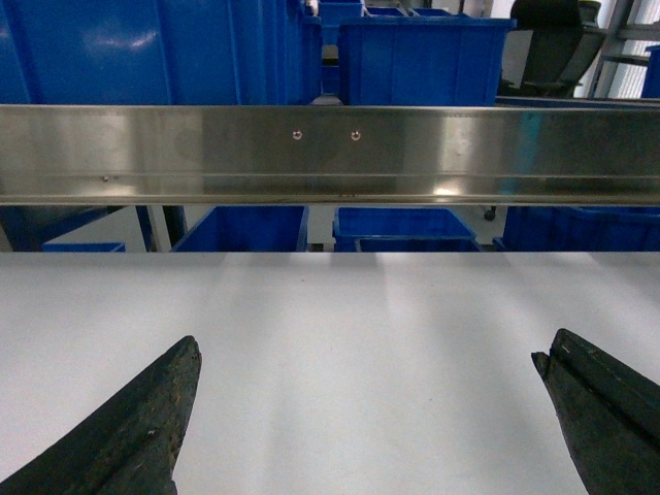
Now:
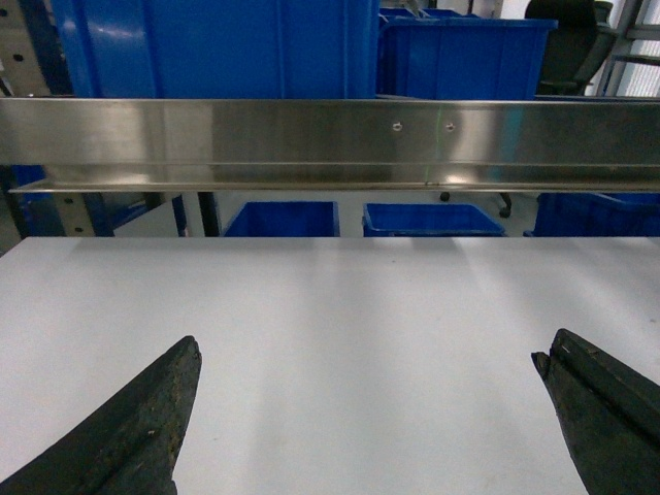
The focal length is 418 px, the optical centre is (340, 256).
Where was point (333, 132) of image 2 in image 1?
[227, 141]
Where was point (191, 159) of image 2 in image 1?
[77, 170]
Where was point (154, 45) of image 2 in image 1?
[25, 46]
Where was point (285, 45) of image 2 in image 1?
[170, 47]
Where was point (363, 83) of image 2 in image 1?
[260, 87]
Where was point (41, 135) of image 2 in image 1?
out of view
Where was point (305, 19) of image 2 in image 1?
[190, 17]
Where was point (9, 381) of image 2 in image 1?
out of view
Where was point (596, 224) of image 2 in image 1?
[559, 232]
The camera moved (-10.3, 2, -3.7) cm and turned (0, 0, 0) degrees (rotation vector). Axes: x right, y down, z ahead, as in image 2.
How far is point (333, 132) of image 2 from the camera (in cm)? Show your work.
Same point in image 1: (227, 141)
Lens distortion: small
Corrected for the turn = (227, 141) rotated by (0, 0, 0) degrees = (227, 141)
Parallax in x = 227 − 333 = -106 px
Pixels from centre = 227 − 340 = -113 px
Depth = (focal length × move right − pixels from centre × move ahead) / parallax = (418 × (-10.3) − (-113) × (-3.7)) / (-106) = (-4305.4 − 418.1) / (-106) = -4723.5 / (-106) = 44.6 cm
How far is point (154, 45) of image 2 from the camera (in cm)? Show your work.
Same point in image 1: (25, 46)
Lens distortion: small
Corrected for the turn = (25, 46) rotated by (0, 0, 0) degrees = (25, 46)
Parallax in x = 25 − 154 = -129 px
Pixels from centre = 25 − 340 = -315 px
Depth = (focal length × move right − pixels from centre × move ahead) / parallax = (418 × (-10.3) − (-315) × (-3.7)) / (-129) = (-4305.4 − 1165.5) / (-129) = -5470.9 / (-129) = 42.4 cm
